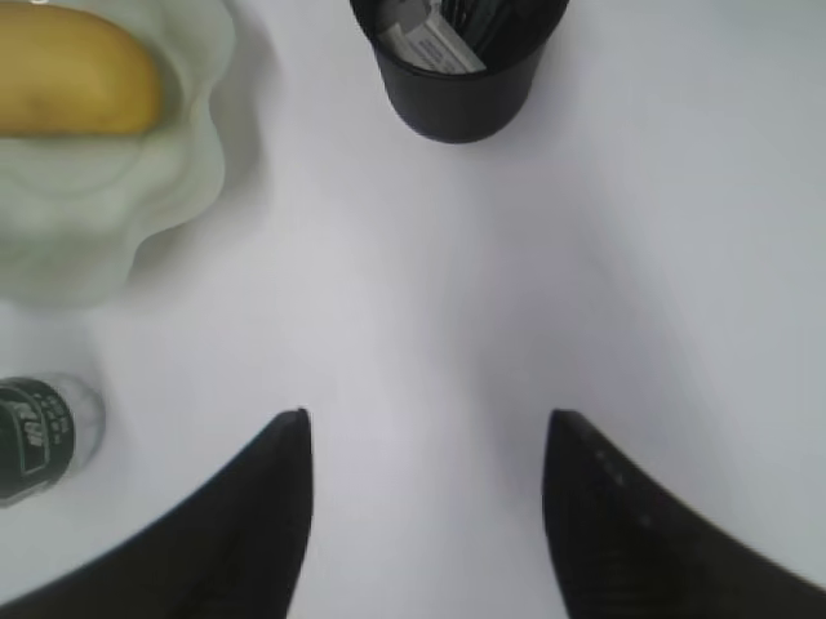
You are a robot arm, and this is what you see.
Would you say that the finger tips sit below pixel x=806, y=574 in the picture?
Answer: no
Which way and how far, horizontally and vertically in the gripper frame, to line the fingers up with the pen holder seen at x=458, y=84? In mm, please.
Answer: right: 13, up: 61
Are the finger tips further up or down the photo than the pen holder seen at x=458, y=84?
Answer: down
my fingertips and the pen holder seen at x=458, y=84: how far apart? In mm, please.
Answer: 163
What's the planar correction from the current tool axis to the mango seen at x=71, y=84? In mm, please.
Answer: left: 162, up: 57
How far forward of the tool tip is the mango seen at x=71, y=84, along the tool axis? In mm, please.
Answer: 208
